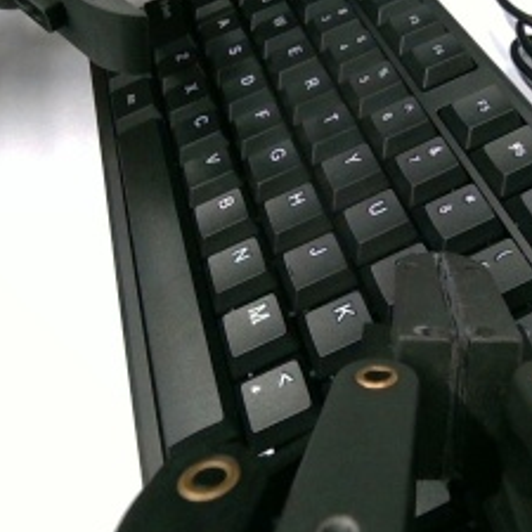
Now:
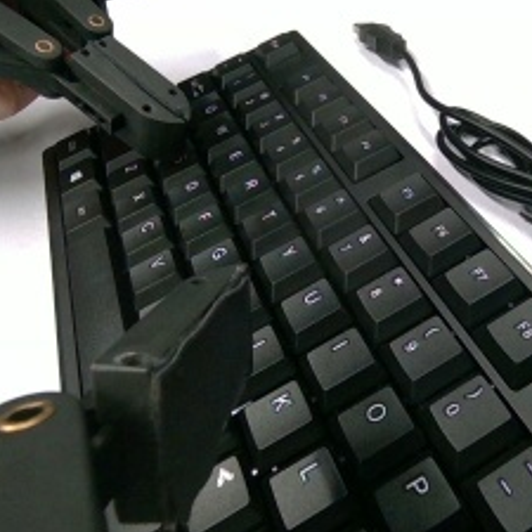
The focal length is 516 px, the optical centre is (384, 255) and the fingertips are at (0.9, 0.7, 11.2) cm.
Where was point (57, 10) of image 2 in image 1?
out of view
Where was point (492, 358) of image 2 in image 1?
out of view
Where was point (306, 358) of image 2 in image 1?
[369, 269]
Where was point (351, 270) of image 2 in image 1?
[418, 183]
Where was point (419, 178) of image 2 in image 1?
[496, 91]
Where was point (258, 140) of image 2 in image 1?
[320, 36]
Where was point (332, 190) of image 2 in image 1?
[399, 96]
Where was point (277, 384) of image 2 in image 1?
[339, 293]
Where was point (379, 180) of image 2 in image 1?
[451, 90]
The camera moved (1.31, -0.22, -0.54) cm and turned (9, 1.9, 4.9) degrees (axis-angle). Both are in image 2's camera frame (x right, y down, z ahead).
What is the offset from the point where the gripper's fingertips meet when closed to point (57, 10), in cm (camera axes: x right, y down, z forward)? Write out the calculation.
Match in image 1: out of view, so can't triangulate
Estimated depth: about 17.6 cm
Right of the camera: about -11.3 cm
Down from the camera: about -8.5 cm
From the fingertips = (right, down, depth) - fingertips = (-11.3, -8.5, 17.6) - (0.9, 0.7, 11.2) = (-12.2, -9.2, 6.4) cm
Between the fingers? no
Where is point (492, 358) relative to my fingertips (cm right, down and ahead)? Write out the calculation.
Match in image 1: out of view, so can't triangulate
Estimated depth: about 12.1 cm
Right of the camera = (x - centre x) * depth / focal length = (492 - 384) * 12.1 / 516 = 2.5 cm
Down from the camera = (y - centre y) * depth / focal length = (358 - 255) * 12.1 / 516 = 2.4 cm
From the fingertips = (right, down, depth) - fingertips = (2.5, 2.4, 12.1) - (0.9, 0.7, 11.2) = (1.6, 1.7, 0.9) cm
Between the fingers? no
